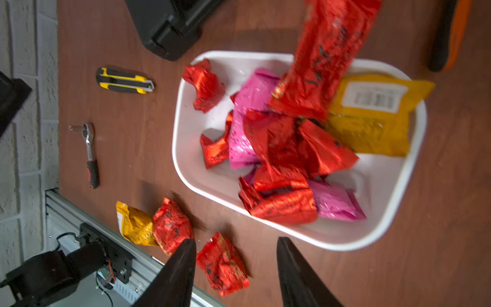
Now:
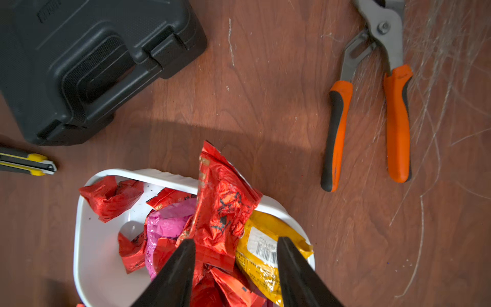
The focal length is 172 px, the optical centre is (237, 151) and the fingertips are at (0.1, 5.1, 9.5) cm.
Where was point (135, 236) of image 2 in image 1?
[216, 137]
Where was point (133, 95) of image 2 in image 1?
[220, 2]
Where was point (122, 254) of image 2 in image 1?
[206, 148]
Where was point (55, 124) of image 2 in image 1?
[165, 26]
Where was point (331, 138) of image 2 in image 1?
[450, 5]
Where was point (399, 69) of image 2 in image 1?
out of view
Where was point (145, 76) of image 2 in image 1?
out of view
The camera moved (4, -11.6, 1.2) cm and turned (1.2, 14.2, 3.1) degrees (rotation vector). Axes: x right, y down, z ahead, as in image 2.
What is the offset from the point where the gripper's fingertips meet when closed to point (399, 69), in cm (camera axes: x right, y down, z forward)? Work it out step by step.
Match in image 1: out of view, so can't triangulate
Depth by eye ≈ 17.2 cm
Right of the camera ≈ 16.3 cm
Down from the camera ≈ -7.6 cm
From the fingertips = (right, down, depth) - fingertips = (16.3, -7.6, 17.2) - (0.1, 5.1, 9.5) = (16.2, -12.7, 7.7) cm
Would the fingertips close on that exact spot? no
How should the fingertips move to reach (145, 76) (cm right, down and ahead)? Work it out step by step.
Match in image 1: out of view, so can't triangulate
Depth by eye ≈ 18.9 cm
Right of the camera ≈ -10.1 cm
Down from the camera ≈ -7.7 cm
From the fingertips = (right, down, depth) - fingertips = (-10.1, -7.7, 18.9) - (0.1, 5.1, 9.5) = (-10.2, -12.8, 9.4) cm
Would the fingertips close on that exact spot? no
